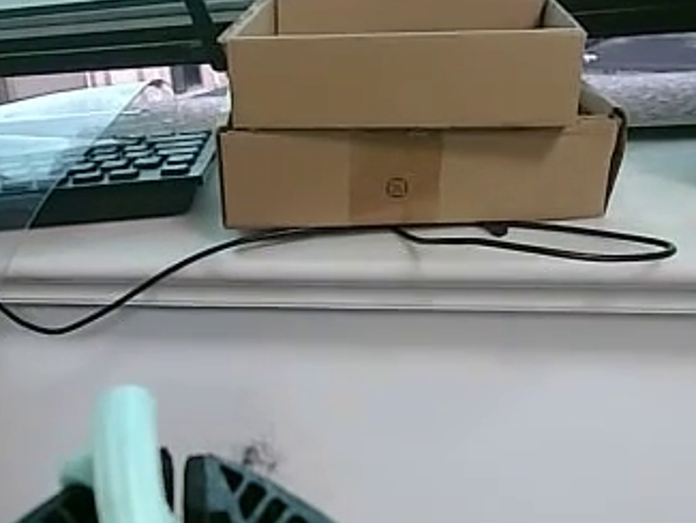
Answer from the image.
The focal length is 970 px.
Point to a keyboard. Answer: (24, 174)
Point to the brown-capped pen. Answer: I can't spot any brown-capped pen.
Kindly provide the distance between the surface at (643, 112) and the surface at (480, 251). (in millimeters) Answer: approx. 192 millimeters
